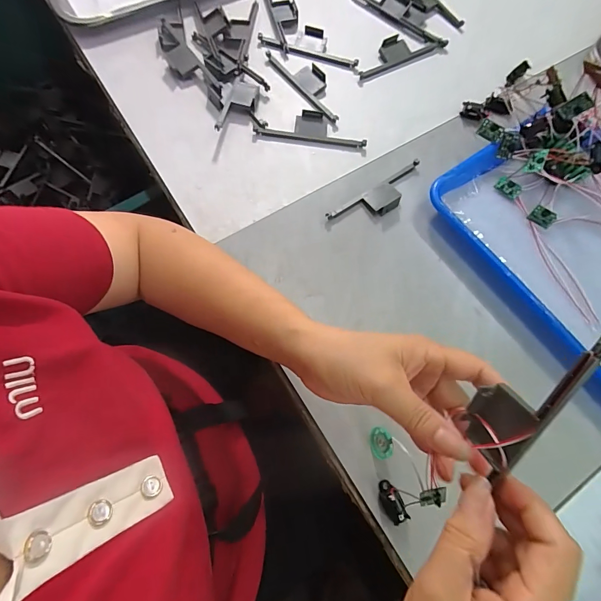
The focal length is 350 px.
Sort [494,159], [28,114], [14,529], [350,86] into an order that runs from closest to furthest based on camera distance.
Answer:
1. [14,529]
2. [494,159]
3. [350,86]
4. [28,114]

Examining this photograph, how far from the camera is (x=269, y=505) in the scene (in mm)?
633

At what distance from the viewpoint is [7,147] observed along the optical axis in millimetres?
684

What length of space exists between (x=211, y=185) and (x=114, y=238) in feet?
0.511

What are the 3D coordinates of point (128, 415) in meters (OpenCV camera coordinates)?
(-0.114, 0.076, 0.233)

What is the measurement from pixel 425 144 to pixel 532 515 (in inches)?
16.53

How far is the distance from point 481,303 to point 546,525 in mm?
254

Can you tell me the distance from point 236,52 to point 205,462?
1.642ft

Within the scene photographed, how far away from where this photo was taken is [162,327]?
1.463 feet

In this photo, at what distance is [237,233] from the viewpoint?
392 millimetres

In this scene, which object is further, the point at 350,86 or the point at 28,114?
the point at 28,114

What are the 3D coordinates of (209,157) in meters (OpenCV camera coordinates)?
(-0.109, -0.171, 0.420)

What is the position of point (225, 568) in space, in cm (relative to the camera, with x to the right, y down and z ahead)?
(-6.9, 24.7, 32.3)

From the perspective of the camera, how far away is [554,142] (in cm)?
42.6

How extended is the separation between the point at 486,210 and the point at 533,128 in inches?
3.98

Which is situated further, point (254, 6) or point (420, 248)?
point (254, 6)

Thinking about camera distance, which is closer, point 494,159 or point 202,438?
point 202,438

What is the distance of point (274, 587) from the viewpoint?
0.573m

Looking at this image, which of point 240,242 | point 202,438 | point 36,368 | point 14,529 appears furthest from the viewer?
point 240,242

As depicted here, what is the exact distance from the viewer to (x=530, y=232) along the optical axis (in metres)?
0.413

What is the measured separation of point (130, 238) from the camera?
0.293m

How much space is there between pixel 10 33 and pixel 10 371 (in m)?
0.754

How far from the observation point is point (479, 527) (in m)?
0.182
